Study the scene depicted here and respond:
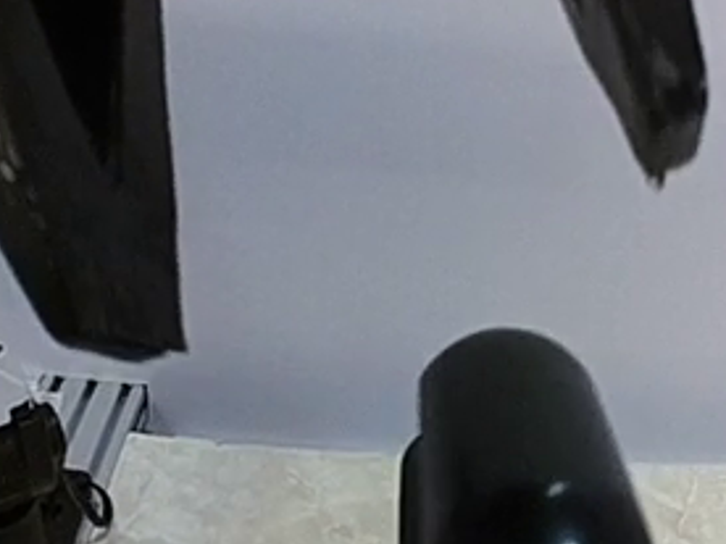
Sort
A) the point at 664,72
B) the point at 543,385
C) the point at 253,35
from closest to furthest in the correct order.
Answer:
the point at 664,72, the point at 543,385, the point at 253,35

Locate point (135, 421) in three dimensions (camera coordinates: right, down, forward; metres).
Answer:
(-0.180, 0.116, 0.687)

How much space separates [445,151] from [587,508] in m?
0.55

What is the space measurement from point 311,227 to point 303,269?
0.113ft

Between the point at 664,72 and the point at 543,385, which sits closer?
the point at 664,72

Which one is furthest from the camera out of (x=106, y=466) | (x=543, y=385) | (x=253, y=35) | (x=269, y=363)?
(x=269, y=363)

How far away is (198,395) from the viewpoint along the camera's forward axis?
2.366 ft

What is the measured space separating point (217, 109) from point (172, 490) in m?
0.27

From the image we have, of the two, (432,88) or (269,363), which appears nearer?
(432,88)

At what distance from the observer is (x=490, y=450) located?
0.09m

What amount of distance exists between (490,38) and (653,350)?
11.24 inches

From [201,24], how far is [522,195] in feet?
0.83

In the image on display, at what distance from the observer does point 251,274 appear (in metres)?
0.67

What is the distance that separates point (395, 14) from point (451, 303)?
221 millimetres

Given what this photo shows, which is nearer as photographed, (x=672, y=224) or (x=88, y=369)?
(x=672, y=224)

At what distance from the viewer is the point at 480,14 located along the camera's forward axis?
22.57 inches

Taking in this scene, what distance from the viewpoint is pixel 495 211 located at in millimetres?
638

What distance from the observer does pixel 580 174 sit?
0.62 m

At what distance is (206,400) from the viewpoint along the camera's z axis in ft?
2.37

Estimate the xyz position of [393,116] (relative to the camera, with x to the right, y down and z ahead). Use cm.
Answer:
(2.0, -10.6, 60.9)

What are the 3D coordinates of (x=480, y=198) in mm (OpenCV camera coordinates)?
(83, -52, 634)

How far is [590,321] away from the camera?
0.68 metres

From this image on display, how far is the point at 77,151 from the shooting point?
0.07 metres
